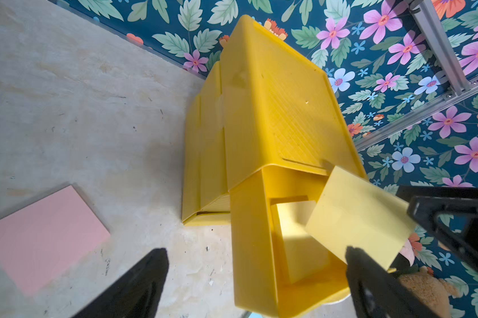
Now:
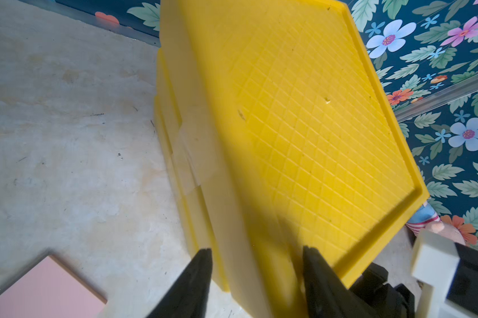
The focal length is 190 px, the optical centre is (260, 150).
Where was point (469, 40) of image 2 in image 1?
[391, 88]
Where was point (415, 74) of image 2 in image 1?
[361, 111]
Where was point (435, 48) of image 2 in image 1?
[371, 92]
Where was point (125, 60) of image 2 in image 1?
[146, 66]
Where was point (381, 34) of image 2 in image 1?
[333, 77]
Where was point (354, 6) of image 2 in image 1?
[312, 55]
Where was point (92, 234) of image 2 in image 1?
[105, 180]
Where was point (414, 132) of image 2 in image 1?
[367, 160]
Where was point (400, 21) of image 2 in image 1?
[344, 69]
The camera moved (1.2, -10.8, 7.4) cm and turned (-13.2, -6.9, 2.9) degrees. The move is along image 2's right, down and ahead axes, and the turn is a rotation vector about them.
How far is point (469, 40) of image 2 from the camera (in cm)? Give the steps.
Match in image 1: (391, 88)
Lens distortion: small, but non-square pixels can throw off triangulation
Depth ≈ 41.6 cm
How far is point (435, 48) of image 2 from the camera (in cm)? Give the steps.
Match in image 1: (371, 92)
Lens distortion: small, but non-square pixels can throw off triangulation
Depth ≈ 43.3 cm
